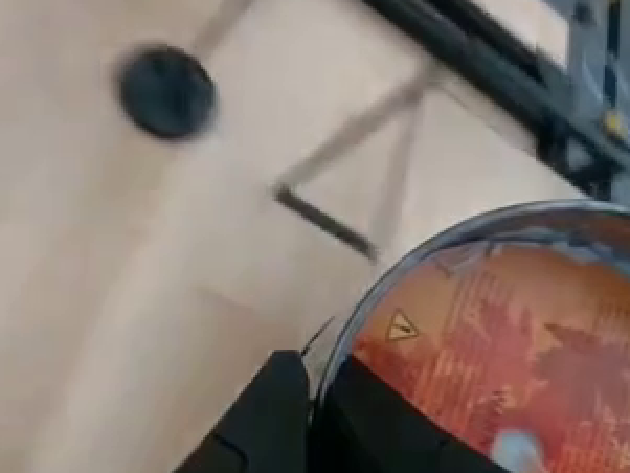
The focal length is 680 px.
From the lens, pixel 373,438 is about 2.9 inches away.
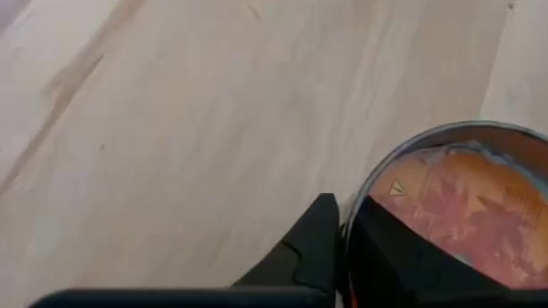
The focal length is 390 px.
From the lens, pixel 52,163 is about 7.0 inches away.
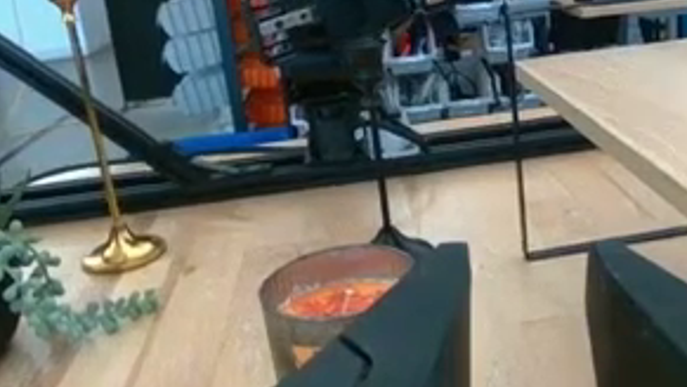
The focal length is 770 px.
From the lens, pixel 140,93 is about 160.9 inches away.
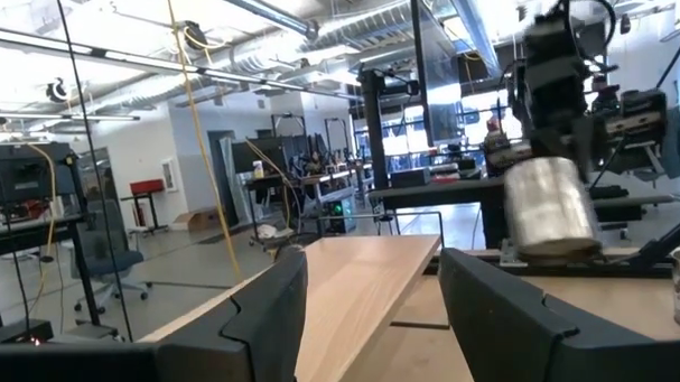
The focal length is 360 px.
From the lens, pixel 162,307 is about 125.5 inches away.
